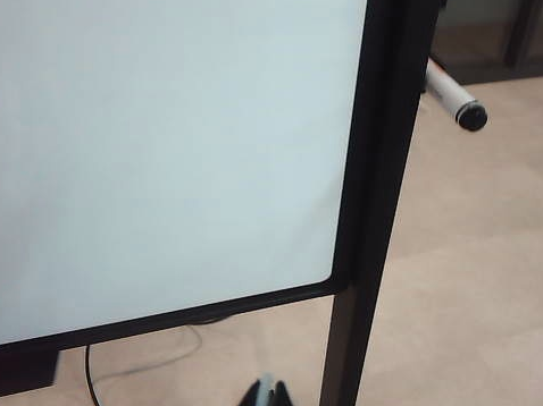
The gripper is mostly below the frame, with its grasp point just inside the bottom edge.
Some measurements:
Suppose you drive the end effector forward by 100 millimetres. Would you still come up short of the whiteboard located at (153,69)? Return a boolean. True
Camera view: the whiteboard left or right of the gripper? It's left for the whiteboard.
